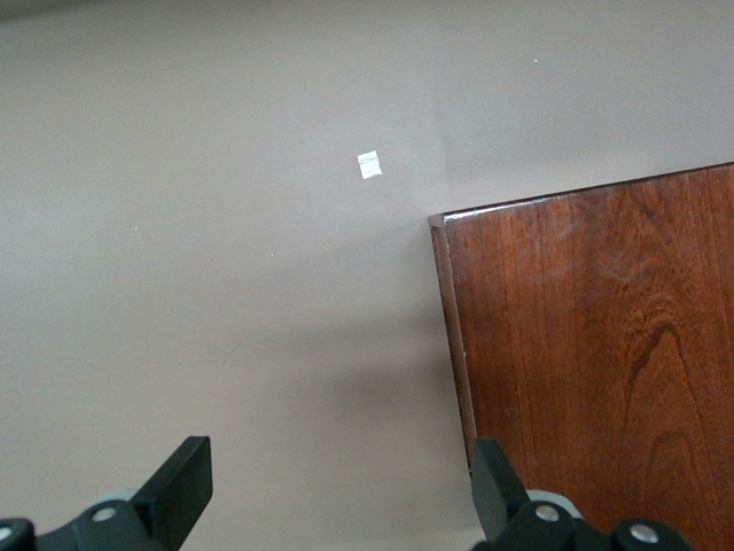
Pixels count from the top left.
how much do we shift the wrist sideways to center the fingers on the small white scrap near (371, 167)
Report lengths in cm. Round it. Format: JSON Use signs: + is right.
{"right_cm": 1}
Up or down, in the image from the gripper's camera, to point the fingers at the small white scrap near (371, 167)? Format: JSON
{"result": "up"}
